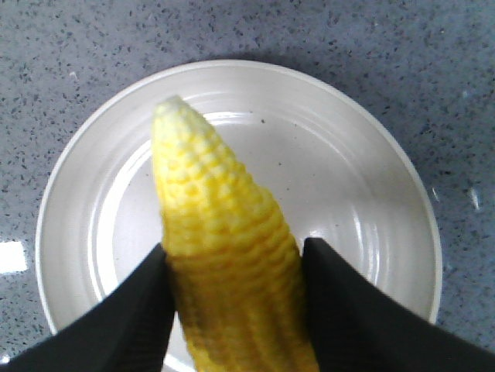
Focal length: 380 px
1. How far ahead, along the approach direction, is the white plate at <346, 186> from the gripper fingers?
The remaining forward travel before the fingers are even with the white plate at <346, 186> is 7.3 cm.
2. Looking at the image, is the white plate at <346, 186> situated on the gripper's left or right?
To center on the white plate at <346, 186>, the arm must translate right.
